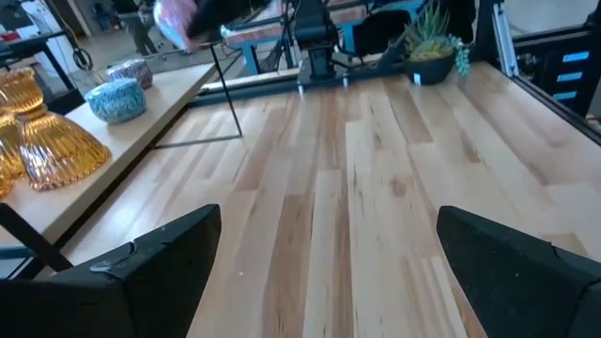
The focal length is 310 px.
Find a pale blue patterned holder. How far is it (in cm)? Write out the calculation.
Location: (115, 99)
Edge pixels: (94, 113), (142, 89)
Apparent size = √((142 − 94)² + (113 − 89)²) = 54 px
Actual size ≈ 6.1 cm
Depth = focal length × actual size ÷ apparent size = 310 × 6.1 ÷ 54 = 35.0 cm
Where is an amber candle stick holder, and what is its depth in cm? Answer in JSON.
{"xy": [63, 154], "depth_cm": 26.3}
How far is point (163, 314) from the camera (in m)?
0.073
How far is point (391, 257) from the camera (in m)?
0.311
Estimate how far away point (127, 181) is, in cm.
55.7
